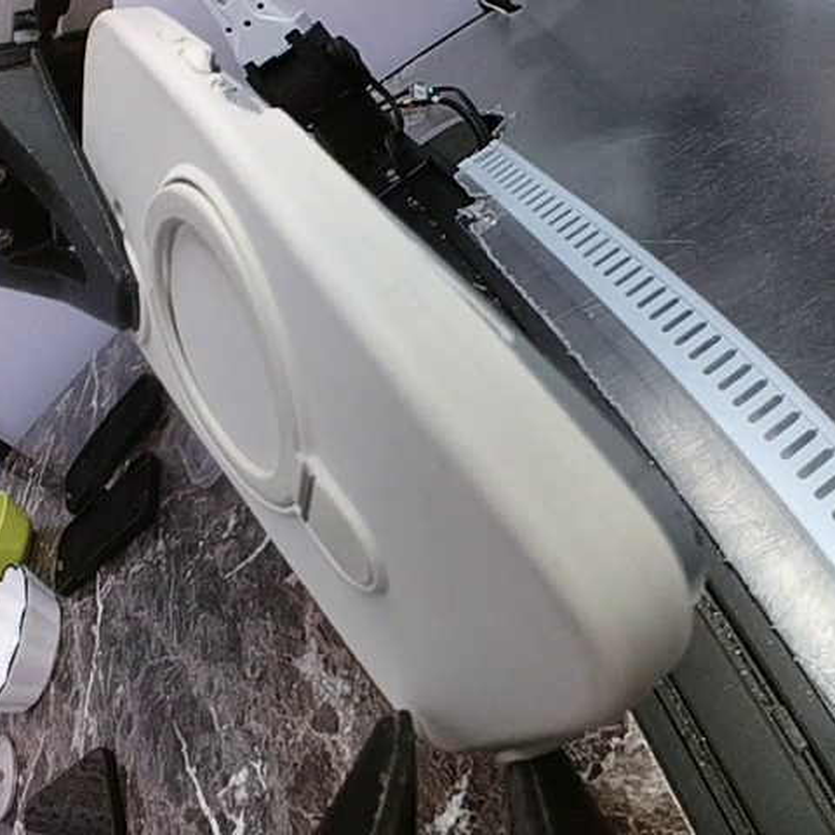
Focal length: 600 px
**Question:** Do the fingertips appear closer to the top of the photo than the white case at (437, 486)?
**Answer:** no

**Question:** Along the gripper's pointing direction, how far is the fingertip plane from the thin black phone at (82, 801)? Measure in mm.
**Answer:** 98 mm

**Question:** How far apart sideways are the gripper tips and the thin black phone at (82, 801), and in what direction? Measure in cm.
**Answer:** left 24.5 cm

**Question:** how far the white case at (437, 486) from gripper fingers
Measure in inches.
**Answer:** 2.5 in

